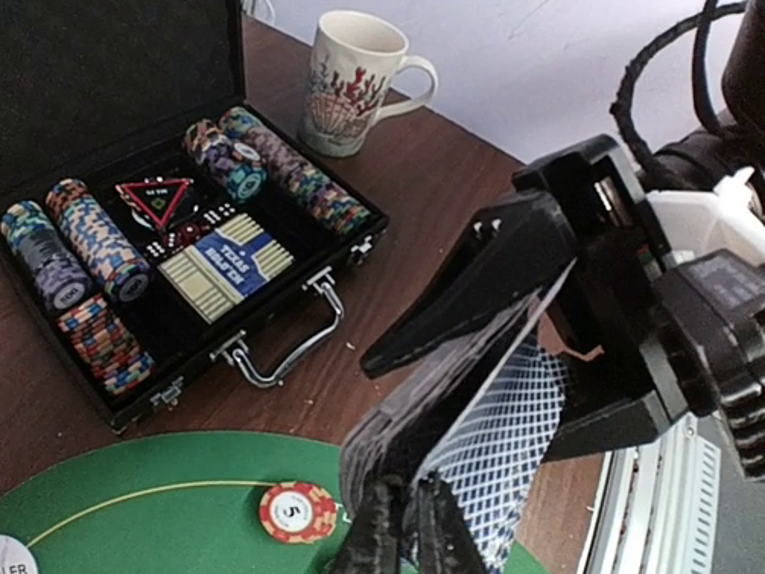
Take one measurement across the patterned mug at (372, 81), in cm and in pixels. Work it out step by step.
Real size: about 13.9 cm
Edges: (361, 145), (383, 19)
Size in the image = sqrt((383 - 361)^2 + (145 - 19)^2) = 128 px
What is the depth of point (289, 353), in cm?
36.6
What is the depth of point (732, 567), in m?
0.35
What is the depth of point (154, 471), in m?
0.28
